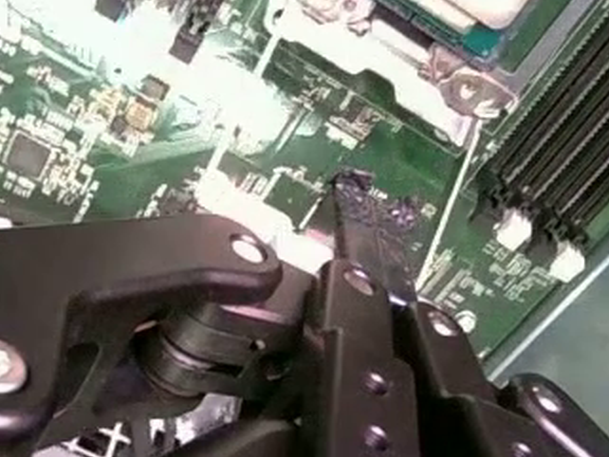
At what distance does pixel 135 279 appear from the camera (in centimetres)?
9.4

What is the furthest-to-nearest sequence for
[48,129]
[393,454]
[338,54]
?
[48,129] > [338,54] > [393,454]

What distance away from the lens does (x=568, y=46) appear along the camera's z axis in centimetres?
20.6

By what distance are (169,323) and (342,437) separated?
37 mm

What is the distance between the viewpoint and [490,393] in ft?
0.373

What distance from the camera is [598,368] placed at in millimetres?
210

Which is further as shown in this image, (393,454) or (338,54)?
(338,54)

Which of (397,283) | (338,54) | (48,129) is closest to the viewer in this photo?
(397,283)

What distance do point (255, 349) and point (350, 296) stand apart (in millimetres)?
16

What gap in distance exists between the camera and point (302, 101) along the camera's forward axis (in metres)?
0.216

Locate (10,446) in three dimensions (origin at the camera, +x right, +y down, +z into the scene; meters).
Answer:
(-0.027, 0.020, 0.067)

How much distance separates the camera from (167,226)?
0.110 metres

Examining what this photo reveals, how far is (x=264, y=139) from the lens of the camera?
0.727ft

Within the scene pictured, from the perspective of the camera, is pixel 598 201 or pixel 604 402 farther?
pixel 598 201

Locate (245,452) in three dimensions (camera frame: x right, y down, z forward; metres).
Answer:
(-0.006, 0.024, 0.080)

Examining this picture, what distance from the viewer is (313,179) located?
0.227 m

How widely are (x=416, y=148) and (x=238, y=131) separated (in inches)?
2.04

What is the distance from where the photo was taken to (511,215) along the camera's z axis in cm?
21.5

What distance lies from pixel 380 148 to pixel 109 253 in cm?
13.7

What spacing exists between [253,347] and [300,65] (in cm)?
11.8

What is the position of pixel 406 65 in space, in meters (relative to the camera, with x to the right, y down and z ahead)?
(0.027, -0.043, 0.203)
